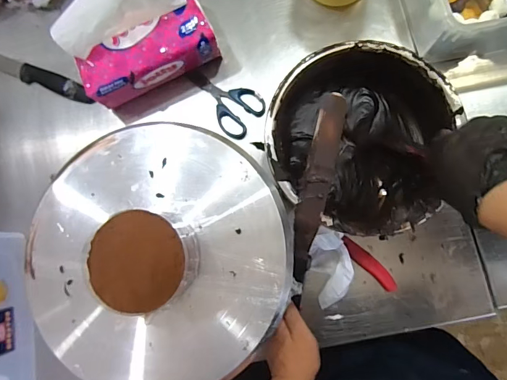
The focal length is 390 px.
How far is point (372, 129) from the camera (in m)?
0.466
